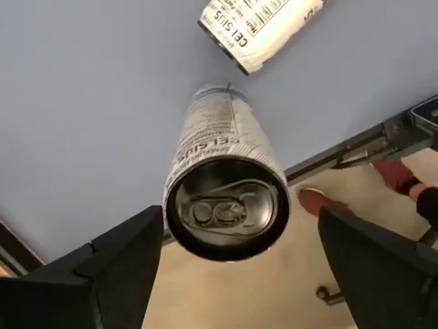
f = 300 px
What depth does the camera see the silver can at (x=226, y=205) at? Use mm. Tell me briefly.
Maybe 122 millimeters.
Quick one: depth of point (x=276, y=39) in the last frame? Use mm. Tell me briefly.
Close to 192 millimeters.
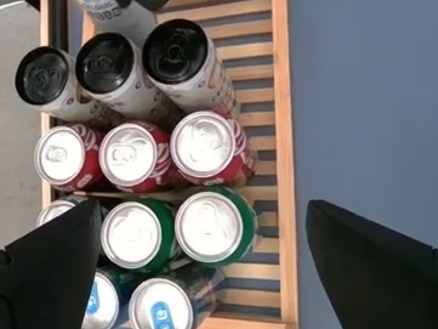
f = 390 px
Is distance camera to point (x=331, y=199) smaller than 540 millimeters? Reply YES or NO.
YES
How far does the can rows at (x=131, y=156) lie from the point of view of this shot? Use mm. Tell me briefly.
I'd say 329 millimeters.
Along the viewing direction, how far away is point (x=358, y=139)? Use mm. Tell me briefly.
That's 414 millimeters.
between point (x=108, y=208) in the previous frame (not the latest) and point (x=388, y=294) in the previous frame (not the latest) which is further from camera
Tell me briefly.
It's point (x=108, y=208) in the previous frame (not the latest).
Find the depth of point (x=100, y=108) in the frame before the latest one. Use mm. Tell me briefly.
I'd estimate 249 millimeters.
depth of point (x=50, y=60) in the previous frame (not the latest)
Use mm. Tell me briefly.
Close to 230 millimeters.
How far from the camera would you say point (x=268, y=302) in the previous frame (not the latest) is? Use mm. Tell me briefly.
Somewhere near 1493 millimeters.
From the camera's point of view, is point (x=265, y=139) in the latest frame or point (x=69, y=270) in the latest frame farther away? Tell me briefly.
I'd go with point (x=265, y=139) in the latest frame.
